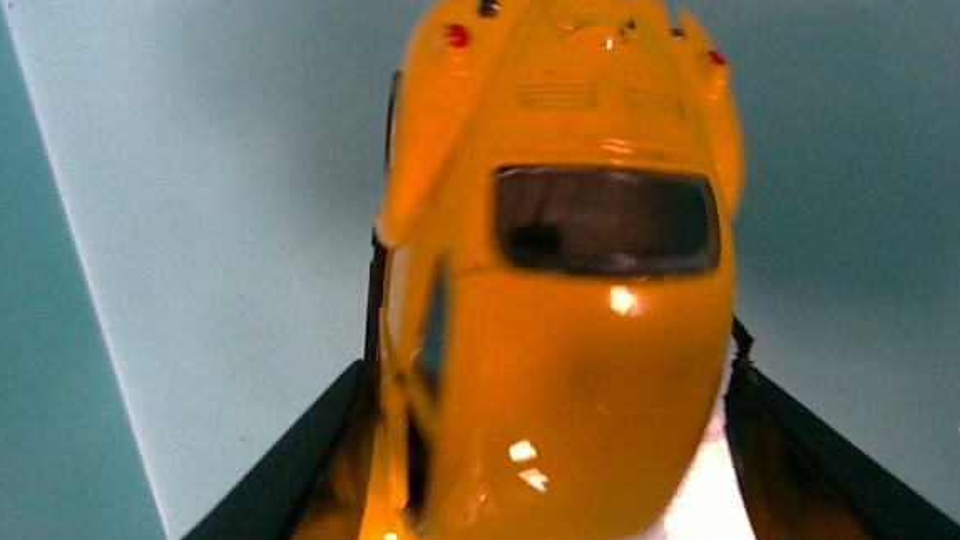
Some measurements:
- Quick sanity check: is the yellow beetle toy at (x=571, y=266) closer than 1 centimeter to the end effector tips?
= No.
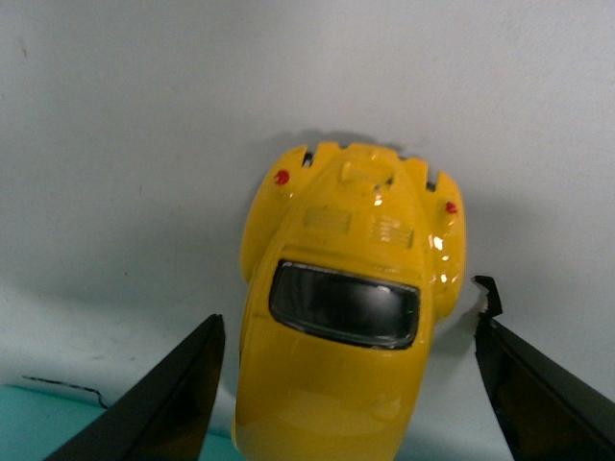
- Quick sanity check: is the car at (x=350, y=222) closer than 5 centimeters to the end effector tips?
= Yes.
